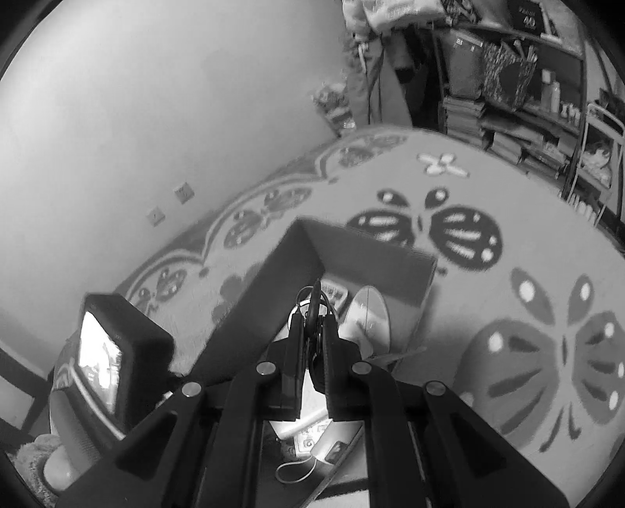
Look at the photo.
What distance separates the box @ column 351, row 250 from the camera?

About 23.6 cm.

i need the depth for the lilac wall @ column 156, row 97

Maybe 74.2 cm.

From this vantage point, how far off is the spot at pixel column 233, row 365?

I'd estimate 21.8 cm.

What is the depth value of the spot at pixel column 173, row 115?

Estimated at 84.2 cm.

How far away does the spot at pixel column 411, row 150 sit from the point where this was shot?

I'd say 44.2 cm.

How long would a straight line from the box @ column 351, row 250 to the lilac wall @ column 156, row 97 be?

They're about 116.4 cm apart.

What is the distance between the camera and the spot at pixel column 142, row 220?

It's about 104.1 cm away.

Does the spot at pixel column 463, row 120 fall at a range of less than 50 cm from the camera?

nope

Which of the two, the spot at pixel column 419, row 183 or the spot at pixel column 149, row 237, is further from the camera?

Farther: the spot at pixel column 149, row 237

